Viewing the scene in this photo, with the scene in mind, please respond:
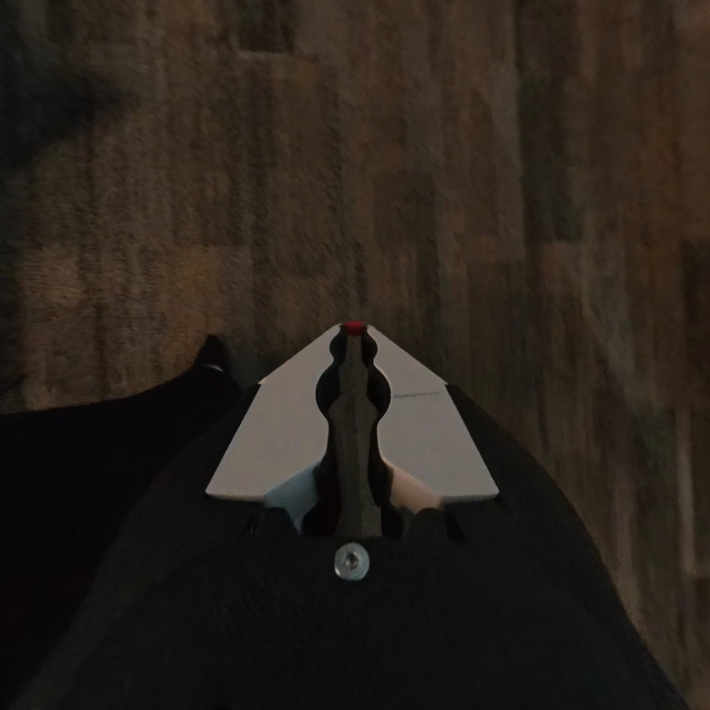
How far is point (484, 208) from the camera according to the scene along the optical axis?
2.722 feet

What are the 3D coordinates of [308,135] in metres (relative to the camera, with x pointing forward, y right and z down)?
(0.787, -0.124, -0.581)

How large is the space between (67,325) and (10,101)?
1.824ft

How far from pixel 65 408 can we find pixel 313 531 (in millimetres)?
528

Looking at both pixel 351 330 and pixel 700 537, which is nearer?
pixel 351 330

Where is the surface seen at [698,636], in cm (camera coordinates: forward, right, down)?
(90.5, 104.4, 85.4)

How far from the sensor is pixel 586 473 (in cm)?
86.9

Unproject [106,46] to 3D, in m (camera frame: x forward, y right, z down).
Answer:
(0.741, -0.618, -0.769)

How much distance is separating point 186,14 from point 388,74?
0.533 meters

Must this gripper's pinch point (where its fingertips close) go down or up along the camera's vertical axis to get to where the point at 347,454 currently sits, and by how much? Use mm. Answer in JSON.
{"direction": "down", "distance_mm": 284}

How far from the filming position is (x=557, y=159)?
0.847 meters

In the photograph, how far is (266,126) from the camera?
0.777 meters

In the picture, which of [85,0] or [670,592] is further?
[670,592]

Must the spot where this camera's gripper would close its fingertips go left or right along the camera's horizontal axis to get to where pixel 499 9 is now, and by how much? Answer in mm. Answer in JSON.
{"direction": "right", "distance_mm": 405}

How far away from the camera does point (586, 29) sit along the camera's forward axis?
857 millimetres

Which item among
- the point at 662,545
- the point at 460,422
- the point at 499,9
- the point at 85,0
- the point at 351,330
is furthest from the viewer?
the point at 662,545

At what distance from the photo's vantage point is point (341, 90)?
0.795 meters

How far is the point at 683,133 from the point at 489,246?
69.0 centimetres

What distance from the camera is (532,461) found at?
0.237 feet

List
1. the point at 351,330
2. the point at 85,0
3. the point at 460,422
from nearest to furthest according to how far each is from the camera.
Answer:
the point at 460,422 < the point at 351,330 < the point at 85,0

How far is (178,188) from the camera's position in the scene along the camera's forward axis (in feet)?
2.485

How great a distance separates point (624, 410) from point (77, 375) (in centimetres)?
149.2

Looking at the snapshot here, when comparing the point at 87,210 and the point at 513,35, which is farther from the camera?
the point at 513,35

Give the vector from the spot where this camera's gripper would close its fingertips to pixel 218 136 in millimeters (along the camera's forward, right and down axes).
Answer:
(613, -351, -549)

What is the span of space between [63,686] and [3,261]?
109.6 centimetres

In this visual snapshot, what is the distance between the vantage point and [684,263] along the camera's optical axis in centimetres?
88.2

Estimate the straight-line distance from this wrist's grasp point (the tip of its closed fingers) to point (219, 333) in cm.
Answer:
70.9
